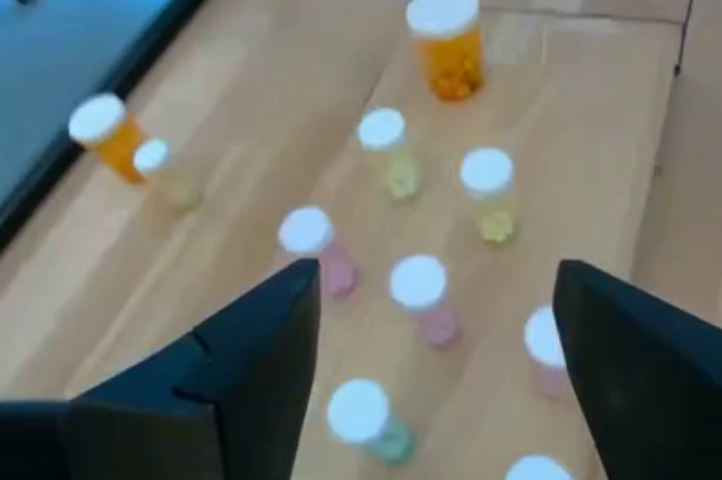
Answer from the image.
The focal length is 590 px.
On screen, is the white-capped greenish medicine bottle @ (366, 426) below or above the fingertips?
The white-capped greenish medicine bottle @ (366, 426) appears below the fingertips in the camera image.
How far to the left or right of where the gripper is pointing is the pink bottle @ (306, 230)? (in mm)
Something like 50 millimetres left.
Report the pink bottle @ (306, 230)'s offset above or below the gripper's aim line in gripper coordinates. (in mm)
It's 67 millimetres down.
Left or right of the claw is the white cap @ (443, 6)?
Right, no doubt.
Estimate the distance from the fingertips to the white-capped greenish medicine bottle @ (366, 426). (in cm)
I'd put it at 15.4 centimetres.
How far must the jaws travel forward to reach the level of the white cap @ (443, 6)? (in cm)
Still 29.1 centimetres.
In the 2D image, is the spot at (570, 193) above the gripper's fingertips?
Yes.
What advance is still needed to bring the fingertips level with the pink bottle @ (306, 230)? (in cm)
Still 18.4 centimetres.
